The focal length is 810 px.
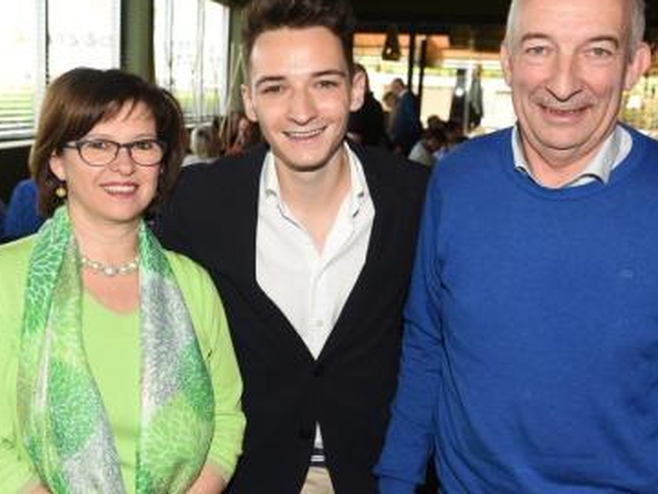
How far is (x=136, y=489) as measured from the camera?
1.39 meters

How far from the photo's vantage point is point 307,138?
5.16 ft

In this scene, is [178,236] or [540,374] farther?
[178,236]

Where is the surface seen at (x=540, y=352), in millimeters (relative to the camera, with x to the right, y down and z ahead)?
(330, 165, 1297)

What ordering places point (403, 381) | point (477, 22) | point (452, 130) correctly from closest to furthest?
point (403, 381), point (452, 130), point (477, 22)

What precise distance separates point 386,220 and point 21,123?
16.8 ft

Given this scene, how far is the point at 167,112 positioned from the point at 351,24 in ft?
1.49

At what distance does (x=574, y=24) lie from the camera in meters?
1.26

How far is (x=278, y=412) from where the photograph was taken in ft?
5.40

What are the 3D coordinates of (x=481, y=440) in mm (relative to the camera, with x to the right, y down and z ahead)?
(252, 319, 1368)

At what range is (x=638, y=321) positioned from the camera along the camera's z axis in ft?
4.07

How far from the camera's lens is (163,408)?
1.39m

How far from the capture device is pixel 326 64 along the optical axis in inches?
62.9

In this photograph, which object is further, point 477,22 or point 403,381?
point 477,22

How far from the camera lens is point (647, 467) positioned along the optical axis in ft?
4.21

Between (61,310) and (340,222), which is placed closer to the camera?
(61,310)

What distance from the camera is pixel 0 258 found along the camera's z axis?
1.36 meters

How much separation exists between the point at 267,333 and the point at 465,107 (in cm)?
1262

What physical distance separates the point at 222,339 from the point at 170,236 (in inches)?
12.0

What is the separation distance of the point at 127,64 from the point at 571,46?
7.19 metres

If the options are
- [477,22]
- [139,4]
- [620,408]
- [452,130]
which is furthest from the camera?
[477,22]

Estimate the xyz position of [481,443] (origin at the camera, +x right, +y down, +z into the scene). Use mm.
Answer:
(252, 326, 1371)

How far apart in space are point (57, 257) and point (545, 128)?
836 millimetres
